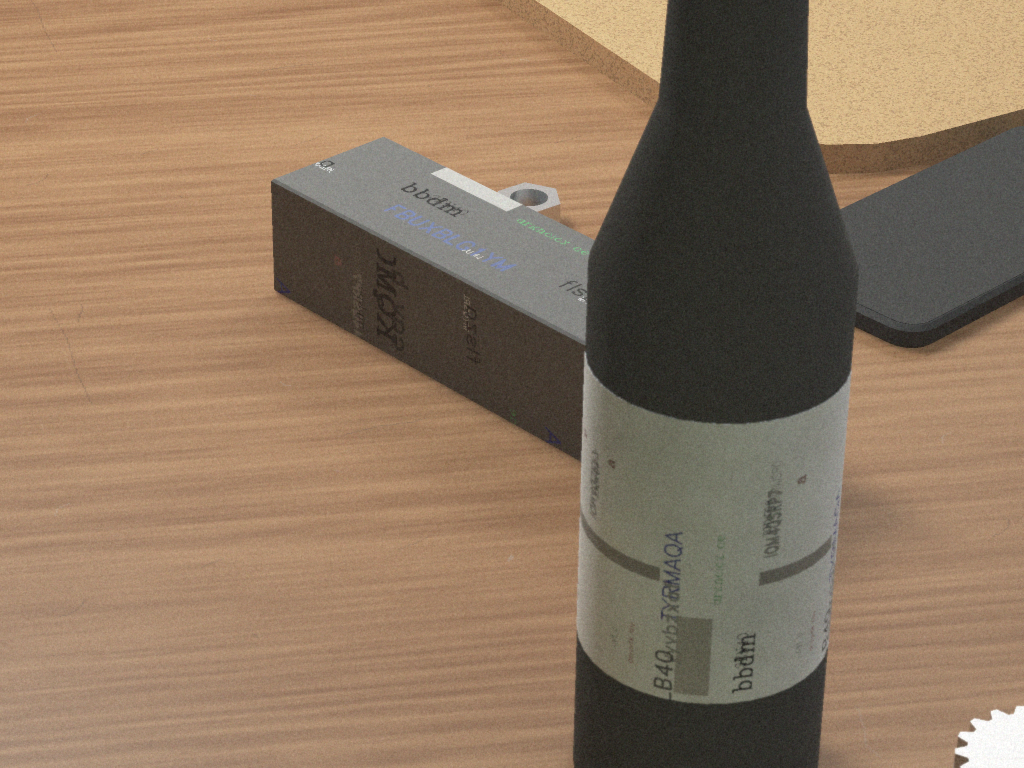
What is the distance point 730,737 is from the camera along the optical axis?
68.2 centimetres

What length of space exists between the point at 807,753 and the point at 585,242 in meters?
0.22

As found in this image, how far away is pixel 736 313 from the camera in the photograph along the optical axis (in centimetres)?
62.6

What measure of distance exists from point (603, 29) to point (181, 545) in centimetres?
36.7

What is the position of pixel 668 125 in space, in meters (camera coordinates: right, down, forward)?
(0.033, -0.055, 0.626)

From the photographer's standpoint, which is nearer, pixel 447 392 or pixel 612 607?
pixel 612 607

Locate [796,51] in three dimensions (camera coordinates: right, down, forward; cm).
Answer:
(6.0, -7.0, 61.6)

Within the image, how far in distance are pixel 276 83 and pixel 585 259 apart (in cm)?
23.5

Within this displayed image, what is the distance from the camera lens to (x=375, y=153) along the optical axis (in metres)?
0.92

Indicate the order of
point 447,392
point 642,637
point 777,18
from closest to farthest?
point 777,18 → point 642,637 → point 447,392

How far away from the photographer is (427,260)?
86.2cm

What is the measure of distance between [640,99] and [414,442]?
0.809 feet

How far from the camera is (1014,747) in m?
0.71

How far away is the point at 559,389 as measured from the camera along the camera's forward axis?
2.743 feet

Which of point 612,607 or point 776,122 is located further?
point 612,607

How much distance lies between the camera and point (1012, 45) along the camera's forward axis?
3.579 feet

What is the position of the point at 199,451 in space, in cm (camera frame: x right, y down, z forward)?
(-8.9, 1.9, 84.4)

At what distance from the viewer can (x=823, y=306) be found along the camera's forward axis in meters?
0.63

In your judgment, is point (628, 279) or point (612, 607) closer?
point (628, 279)

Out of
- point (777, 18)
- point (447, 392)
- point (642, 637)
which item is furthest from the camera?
point (447, 392)

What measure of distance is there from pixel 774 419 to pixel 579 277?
220 millimetres

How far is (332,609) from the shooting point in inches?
30.57

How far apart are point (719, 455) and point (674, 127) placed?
7.3 cm
